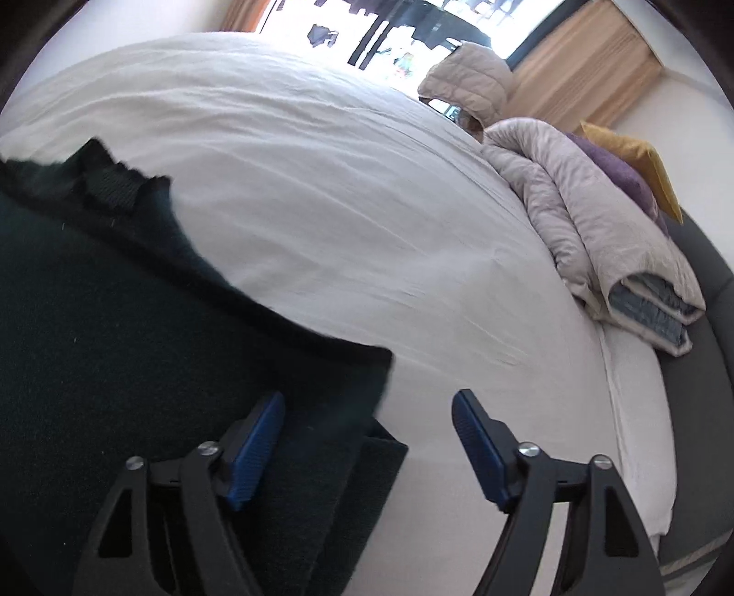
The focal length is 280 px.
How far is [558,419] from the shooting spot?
271mm

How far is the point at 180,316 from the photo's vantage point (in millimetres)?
118

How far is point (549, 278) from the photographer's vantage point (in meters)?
0.496

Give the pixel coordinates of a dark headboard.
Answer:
(707, 367)

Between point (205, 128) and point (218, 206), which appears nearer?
point (218, 206)

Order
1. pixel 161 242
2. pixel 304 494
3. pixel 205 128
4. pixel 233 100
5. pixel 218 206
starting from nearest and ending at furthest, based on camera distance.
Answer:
pixel 304 494 → pixel 161 242 → pixel 218 206 → pixel 205 128 → pixel 233 100

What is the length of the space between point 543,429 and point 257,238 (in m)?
0.324

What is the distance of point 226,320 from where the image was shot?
131mm

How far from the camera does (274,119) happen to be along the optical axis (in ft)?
0.932

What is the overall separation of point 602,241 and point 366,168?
1.896 ft

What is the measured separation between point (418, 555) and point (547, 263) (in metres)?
0.633

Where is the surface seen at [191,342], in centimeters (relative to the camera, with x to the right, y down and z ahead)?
(-8.3, 1.1, 11.6)

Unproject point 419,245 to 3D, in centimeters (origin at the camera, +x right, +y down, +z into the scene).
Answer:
(5.2, -7.5, 27.9)

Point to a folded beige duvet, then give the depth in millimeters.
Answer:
(597,239), 494 millimeters

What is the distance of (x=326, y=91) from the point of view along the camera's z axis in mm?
455

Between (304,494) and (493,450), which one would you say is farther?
(304,494)

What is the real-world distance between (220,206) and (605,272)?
2.333 feet

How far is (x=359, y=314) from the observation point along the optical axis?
0.194 meters

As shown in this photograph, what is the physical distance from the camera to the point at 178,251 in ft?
0.433
